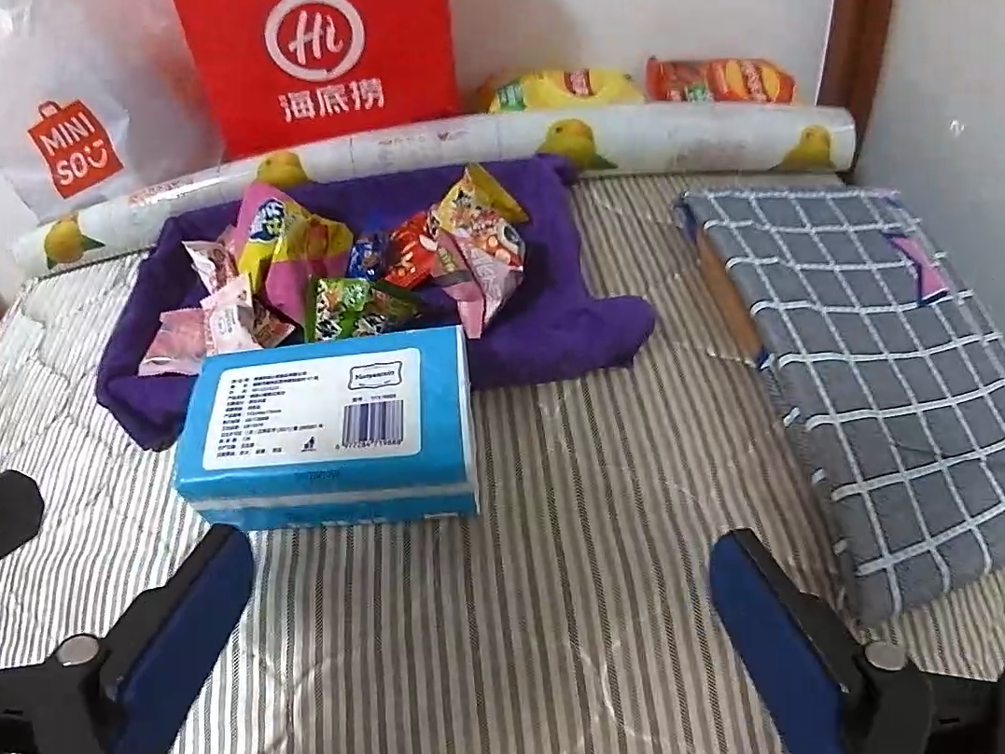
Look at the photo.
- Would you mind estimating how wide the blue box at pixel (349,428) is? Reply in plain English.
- The width of the blue box at pixel (349,428) is 9.7 cm.
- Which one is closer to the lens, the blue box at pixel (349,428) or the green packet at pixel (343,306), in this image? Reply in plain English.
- Comparing how far the blue box at pixel (349,428) and the green packet at pixel (343,306) are from the camera, the nearer is the blue box.
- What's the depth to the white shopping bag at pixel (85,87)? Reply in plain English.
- Looking through the camera, the white shopping bag at pixel (85,87) is about 36.9 cm away.
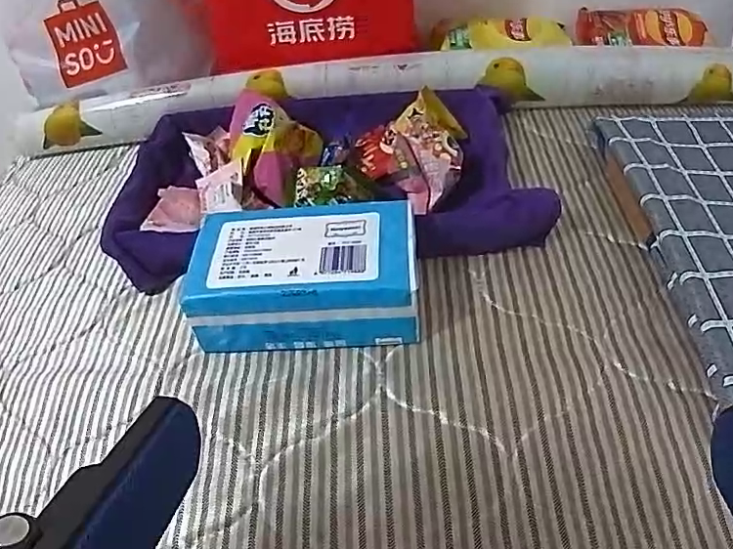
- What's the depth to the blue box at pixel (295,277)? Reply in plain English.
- Looking through the camera, the blue box at pixel (295,277) is about 37.0 cm away.
